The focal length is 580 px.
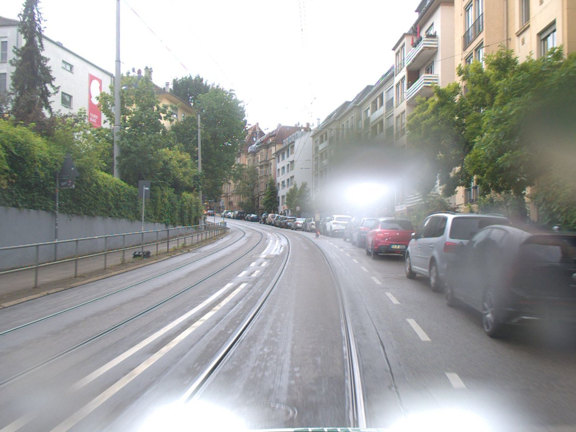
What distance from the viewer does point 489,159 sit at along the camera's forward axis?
16.9m

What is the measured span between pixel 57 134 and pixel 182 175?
19.0 m

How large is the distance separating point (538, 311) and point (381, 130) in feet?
200

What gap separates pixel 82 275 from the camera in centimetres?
1493

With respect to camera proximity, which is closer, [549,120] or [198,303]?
[198,303]

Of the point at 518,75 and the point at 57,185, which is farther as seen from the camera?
the point at 57,185

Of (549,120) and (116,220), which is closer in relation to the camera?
(549,120)

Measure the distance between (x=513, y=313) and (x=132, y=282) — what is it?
31.0 ft

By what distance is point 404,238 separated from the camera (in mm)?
20722

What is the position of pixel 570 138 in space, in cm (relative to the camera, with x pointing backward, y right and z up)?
(-1364, 675, 177)

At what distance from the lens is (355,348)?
21.5 feet

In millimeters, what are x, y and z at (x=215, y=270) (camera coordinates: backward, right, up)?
(-16608, -2055, -1482)

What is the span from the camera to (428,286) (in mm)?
13137

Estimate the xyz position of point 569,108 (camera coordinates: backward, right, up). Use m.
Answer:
(-14.05, 6.93, 2.53)

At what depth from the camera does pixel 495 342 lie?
714 cm

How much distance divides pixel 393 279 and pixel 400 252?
21.4 feet

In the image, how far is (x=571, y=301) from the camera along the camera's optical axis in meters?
6.85

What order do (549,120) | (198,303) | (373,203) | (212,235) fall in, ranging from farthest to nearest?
(373,203) → (212,235) → (549,120) → (198,303)

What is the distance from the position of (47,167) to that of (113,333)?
38.9ft

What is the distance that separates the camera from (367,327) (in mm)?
7887

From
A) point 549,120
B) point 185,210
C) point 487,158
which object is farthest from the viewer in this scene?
point 185,210

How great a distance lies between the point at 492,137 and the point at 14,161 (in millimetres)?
13207

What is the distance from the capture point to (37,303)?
35.0 feet
